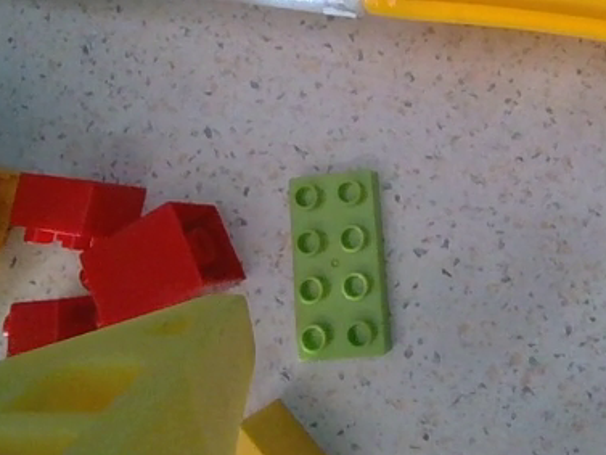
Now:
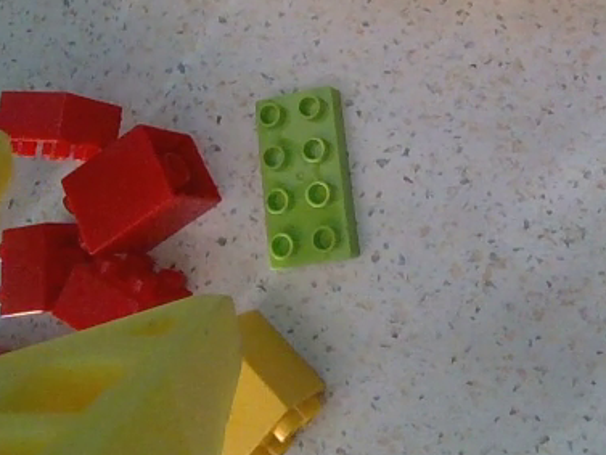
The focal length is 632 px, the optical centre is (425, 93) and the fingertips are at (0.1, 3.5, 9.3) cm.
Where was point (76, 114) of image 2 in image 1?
[101, 201]
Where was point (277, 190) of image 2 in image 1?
[310, 278]
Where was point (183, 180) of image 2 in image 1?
[209, 258]
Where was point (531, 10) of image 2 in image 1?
[582, 105]
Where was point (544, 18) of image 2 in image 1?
[595, 115]
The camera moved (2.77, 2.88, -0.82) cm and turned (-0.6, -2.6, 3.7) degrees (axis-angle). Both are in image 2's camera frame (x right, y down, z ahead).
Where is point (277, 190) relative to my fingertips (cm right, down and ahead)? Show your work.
Same point in image 1: (310, 278)
Lens distortion: small
Corrected for the turn = (310, 278) rotated by (0.6, 2.6, -3.7) degrees = (351, 276)
Disparity in y = 276 − 190 = 86 px
Pixels from centre = 276 − 93 = 183 px
Depth = (focal length × move down − pixels from centre × move ahead) / disparity = (632 × 2.88 − 183 × (-0.82)) / 86 = (1820.16 − (-150.06)) / 86 = 1970.22 / 86 = 22.9 cm
Right of the camera = (x − centre x) × depth / focal length = (277 − 425) × 22.9 / 632 = -5.4 cm
Down from the camera = (y − centre y) × depth / focal length = (190 − 93) × 22.9 / 632 = 3.5 cm
Offset = (right, down, depth) − fingertips = (-5.4, 3.5, 22.9) − (0.1, 3.5, 9.3) = (-5.5, 0.0, 13.6) cm
Between the fingers? no
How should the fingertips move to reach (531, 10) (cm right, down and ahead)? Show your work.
Same point in image 1: (582, 105)
Lens distortion: small
Corrected for the turn = (582, 105) rotated by (0.6, 2.6, -3.7) degrees = (613, 87)
Disparity in x = 613 − 531 = 82 px
Pixels from centre = 613 − 425 = 188 px
Depth = (focal length × move right − pixels from centre × move ahead) / disparity = (632 × 2.77 − 188 × (-0.82)) / 82 = (1750.64 − (-154.16)) / 82 = 1904.8 / 82 = 23.2 cm
Right of the camera = (x − centre x) × depth / focal length = (531 − 425) × 23.2 / 632 = 3.9 cm
Down from the camera = (y − centre y) × depth / focal length = (10 − 93) × 23.2 / 632 = -3.0 cm
Offset = (right, down, depth) − fingertips = (3.9, -3.0, 23.2) − (0.1, 3.5, 9.3) = (3.8, -6.5, 13.9) cm
Between the fingers? no
